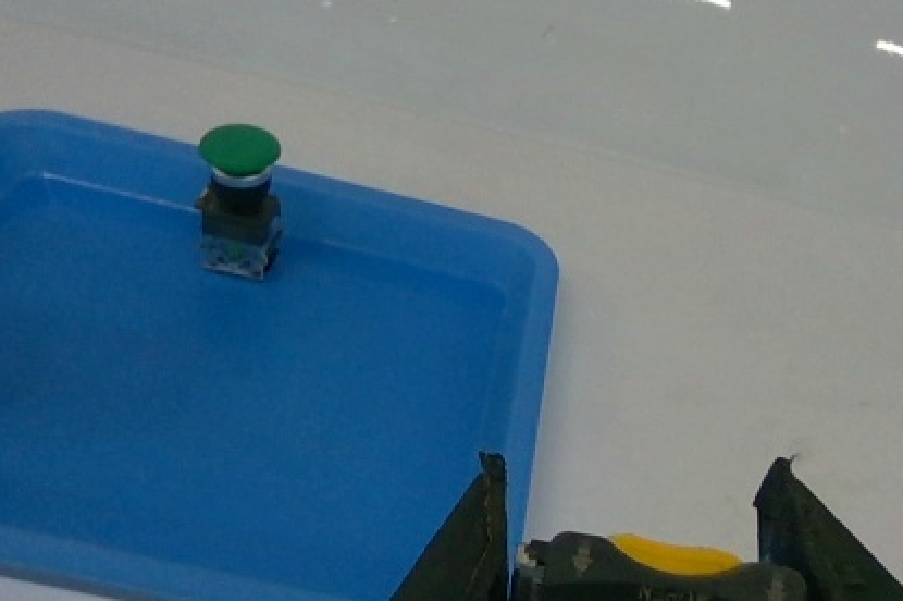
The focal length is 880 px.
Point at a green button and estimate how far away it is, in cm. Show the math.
Position in the image: (240, 151)
Edge pixels: (199, 150), (279, 150)
Size in pixels = 279 − 199 = 80 px
True size ≈ 3.7 cm
Distance = focal length × true size ÷ size in pixels = 880 × 3.7 ÷ 80 = 40.7 cm
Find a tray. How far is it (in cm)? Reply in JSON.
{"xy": [181, 436], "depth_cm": 38.0}
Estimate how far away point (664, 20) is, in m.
0.621
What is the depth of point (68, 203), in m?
0.474
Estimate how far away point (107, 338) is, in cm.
41.1
